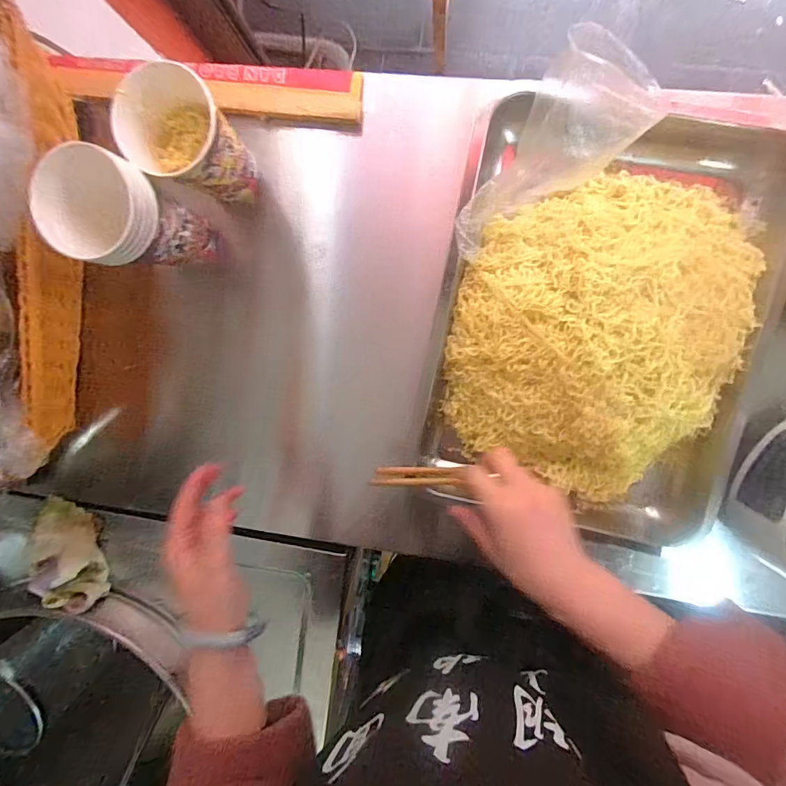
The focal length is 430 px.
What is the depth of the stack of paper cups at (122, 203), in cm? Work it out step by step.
Endpoints: (53, 147), (202, 260)
Physical span ≈ 17.6 cm
Apparent span = √((202 - 53)² + (260 - 147)²) = 187 px
Distance from the camera = focal length × physical span / apparent span = 430 × 17.6 / 187 = 40.5 cm
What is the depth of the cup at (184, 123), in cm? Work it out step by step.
Endpoints: (142, 63), (231, 203)
Physical span ≈ 15.5 cm
Apparent span = √((231 - 142)² + (203 - 63)²) = 166 px
Distance from the camera = focal length × physical span / apparent span = 430 × 15.5 / 166 = 40.2 cm
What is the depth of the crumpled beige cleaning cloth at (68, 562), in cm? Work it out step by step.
Endpoints: (68, 501), (68, 613)
Physical span ≈ 13.6 cm
Apparent span = 613 - 501 = 112 px
Distance from the camera = focal length × physical span / apparent span = 430 × 13.6 / 112 = 52.2 cm
